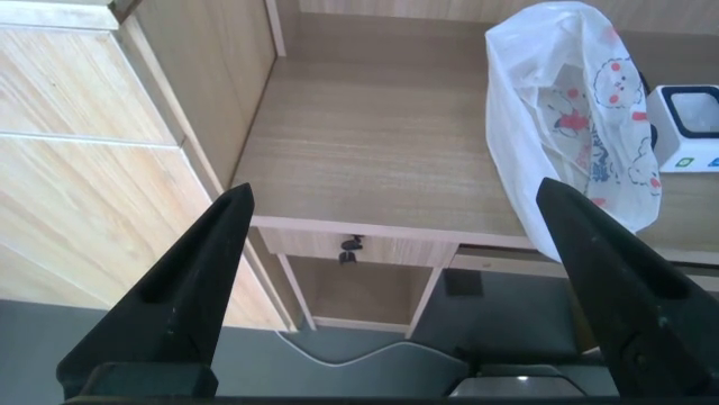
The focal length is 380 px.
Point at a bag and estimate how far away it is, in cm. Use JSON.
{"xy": [567, 124], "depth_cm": 55.3}
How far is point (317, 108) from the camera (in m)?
0.572
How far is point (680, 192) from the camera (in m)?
0.493
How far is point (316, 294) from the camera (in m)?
0.985
